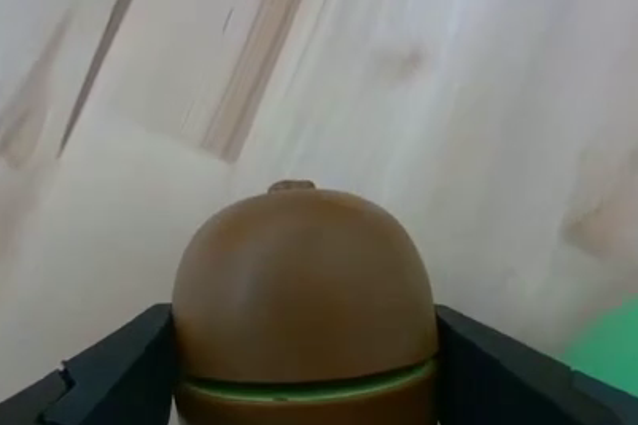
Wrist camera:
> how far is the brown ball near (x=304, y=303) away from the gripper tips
20 millimeters
